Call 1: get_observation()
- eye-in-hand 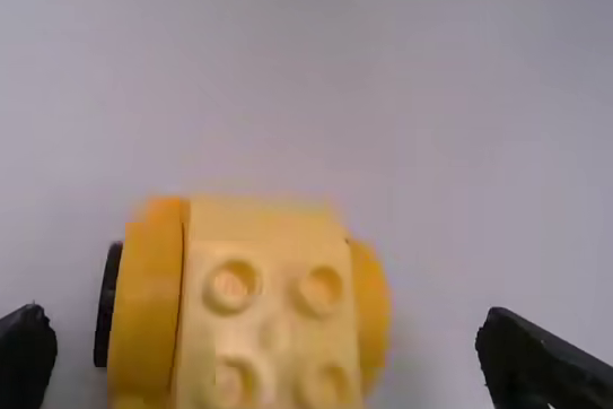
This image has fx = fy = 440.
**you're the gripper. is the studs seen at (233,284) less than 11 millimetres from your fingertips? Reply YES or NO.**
NO

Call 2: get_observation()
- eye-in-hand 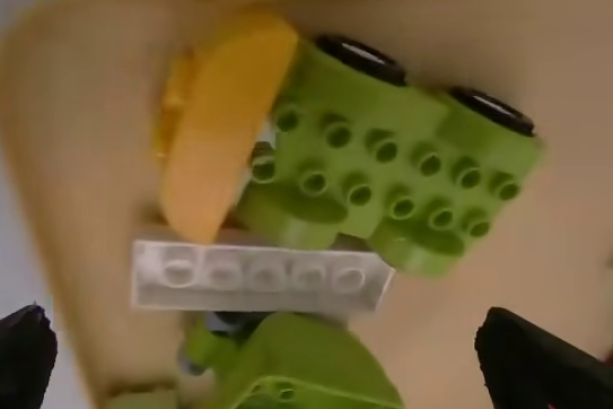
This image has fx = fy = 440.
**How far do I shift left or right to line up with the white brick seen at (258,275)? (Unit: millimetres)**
Should be 2 millimetres to the left.

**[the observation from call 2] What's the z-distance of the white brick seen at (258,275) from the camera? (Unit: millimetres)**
163 millimetres from the camera.

